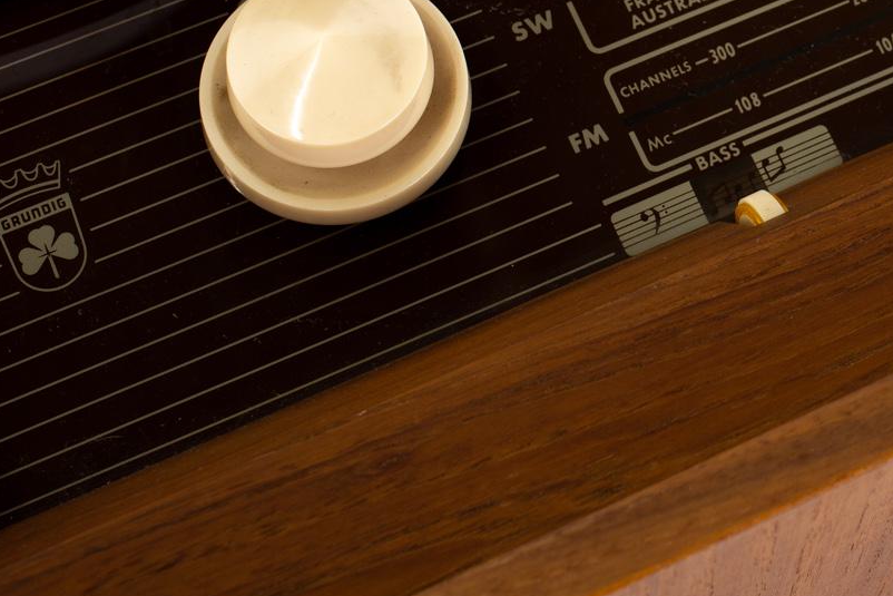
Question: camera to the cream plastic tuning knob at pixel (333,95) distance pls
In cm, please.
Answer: 47.7

